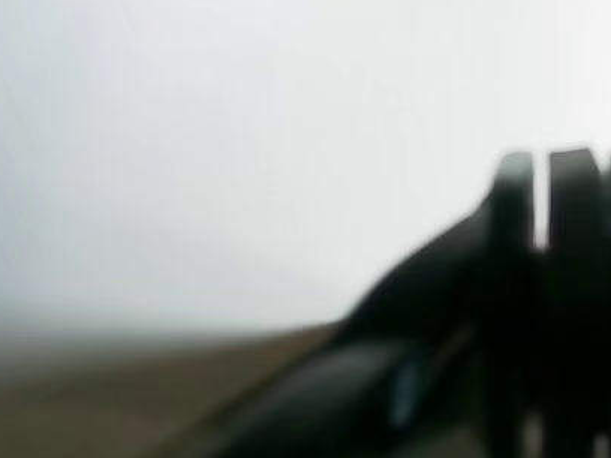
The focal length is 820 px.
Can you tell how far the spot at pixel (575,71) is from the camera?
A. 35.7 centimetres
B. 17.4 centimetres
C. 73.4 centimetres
A. 35.7 centimetres
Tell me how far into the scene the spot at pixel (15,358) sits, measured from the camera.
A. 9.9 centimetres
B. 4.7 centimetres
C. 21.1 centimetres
C. 21.1 centimetres
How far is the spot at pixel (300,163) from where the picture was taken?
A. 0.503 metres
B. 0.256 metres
B. 0.256 metres
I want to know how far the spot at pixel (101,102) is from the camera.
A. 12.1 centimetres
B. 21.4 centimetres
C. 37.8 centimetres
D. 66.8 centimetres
B. 21.4 centimetres
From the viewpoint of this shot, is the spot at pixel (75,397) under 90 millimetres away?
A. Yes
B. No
B. No
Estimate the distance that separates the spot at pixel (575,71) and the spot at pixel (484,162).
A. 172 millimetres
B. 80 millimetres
B. 80 millimetres
